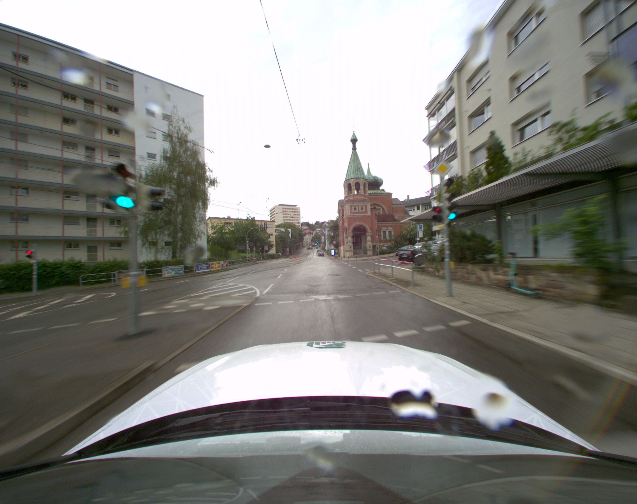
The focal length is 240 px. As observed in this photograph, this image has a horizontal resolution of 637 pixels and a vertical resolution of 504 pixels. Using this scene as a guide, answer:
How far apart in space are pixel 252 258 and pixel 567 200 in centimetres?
4708

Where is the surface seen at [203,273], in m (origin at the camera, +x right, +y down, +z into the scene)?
(-12.28, 2.34, 24.50)

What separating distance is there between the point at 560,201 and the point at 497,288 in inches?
186

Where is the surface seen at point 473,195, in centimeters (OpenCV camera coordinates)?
(646, -231, 1020)

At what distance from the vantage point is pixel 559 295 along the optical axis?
609 centimetres

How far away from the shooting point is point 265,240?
5816cm

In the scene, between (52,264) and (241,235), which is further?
(241,235)

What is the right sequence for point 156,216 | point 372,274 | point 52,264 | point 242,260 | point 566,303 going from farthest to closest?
1. point 242,260
2. point 156,216
3. point 52,264
4. point 372,274
5. point 566,303

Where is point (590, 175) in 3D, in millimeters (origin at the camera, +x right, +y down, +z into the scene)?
(8226, -2280, 7331)

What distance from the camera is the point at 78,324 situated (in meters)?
5.53

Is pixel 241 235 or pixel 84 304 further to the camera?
pixel 241 235

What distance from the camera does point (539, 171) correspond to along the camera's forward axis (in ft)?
23.8

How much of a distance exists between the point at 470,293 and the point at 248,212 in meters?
56.0

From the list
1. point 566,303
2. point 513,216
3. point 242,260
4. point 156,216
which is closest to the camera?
point 566,303

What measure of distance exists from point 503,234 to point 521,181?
4319 millimetres

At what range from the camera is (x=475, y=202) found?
11.6 meters

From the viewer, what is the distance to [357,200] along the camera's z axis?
148 ft

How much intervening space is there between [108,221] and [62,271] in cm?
1318

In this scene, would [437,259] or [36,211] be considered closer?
[437,259]

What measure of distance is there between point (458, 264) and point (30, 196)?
39553mm

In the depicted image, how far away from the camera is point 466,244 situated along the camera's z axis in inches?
374

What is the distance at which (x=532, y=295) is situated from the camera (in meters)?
6.45

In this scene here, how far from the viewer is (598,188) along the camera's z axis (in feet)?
26.3
